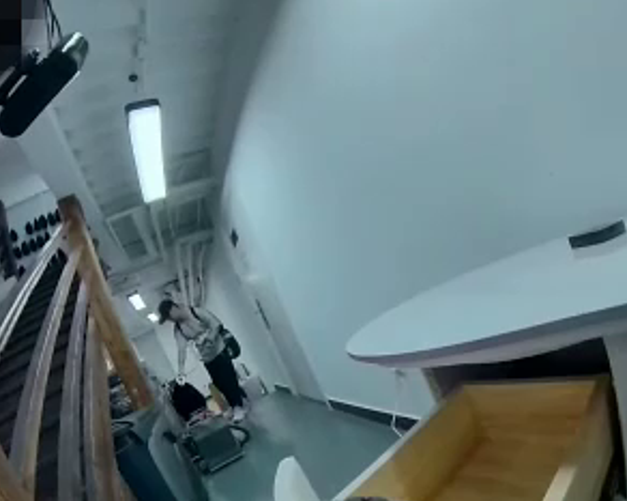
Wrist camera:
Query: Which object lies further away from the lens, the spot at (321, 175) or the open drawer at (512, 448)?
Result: The spot at (321, 175).
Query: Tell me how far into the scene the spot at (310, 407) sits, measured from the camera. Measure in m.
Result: 2.811 meters.
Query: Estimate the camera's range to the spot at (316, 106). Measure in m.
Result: 1.458 meters.
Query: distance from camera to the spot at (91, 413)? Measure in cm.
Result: 122.4 centimeters.
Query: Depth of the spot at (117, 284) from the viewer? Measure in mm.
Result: 4114 millimeters.
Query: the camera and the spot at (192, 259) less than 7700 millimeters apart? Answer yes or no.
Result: Yes.
